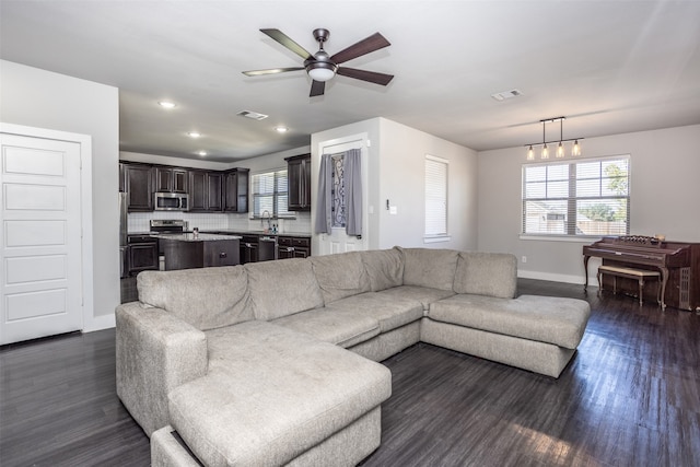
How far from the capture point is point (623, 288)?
561 centimetres

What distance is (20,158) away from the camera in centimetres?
337

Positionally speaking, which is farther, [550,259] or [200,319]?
[550,259]

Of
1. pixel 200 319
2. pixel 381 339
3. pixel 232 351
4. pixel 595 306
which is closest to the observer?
pixel 232 351

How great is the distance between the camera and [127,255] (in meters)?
7.12

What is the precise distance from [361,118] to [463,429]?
436 centimetres

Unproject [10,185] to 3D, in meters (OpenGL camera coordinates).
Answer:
(-3.19, 0.45, -3.34)

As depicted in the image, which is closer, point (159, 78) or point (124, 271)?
point (159, 78)

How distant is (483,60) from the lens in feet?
10.8

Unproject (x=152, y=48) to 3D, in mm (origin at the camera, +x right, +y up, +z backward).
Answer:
(-1714, 1605, -3086)

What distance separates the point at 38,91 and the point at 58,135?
1.48ft

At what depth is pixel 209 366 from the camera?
1801mm

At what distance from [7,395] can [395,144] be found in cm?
498

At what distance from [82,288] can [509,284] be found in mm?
4362

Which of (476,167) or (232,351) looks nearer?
(232,351)

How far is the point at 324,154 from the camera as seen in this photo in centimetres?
603

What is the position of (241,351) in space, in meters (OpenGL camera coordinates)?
(-0.60, -0.65, -1.97)

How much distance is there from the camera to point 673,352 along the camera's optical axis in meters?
3.23

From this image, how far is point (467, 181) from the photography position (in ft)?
24.3

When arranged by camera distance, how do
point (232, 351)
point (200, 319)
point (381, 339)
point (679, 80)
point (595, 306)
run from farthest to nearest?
point (595, 306), point (679, 80), point (381, 339), point (200, 319), point (232, 351)

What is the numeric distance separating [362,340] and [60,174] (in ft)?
11.4

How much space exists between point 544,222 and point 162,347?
7.13m

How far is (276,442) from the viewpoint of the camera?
1285mm
